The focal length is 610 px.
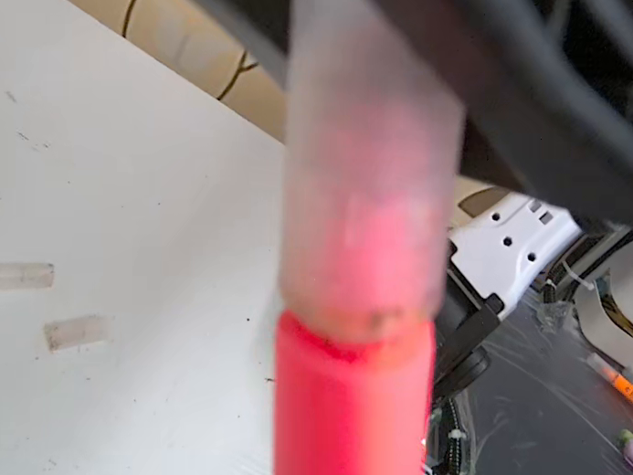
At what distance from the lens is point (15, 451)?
1.173 ft

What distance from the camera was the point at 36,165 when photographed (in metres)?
0.486

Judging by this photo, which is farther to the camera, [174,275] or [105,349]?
[174,275]

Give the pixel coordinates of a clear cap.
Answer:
[362, 201]

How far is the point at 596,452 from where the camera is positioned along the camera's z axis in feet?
2.072

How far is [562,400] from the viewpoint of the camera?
0.658 m

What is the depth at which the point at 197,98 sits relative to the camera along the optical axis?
0.655m

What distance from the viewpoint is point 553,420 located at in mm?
627

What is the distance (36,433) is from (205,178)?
0.888 feet

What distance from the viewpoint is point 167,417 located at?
417 millimetres

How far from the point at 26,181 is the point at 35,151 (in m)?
0.033

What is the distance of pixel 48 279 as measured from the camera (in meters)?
0.430

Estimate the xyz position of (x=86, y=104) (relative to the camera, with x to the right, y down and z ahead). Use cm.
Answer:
(-21.0, -11.6, 55.8)

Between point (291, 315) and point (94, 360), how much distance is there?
0.388m

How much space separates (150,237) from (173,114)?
16.1 cm

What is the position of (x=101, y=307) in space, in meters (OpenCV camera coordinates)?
(-0.150, 0.044, 0.441)
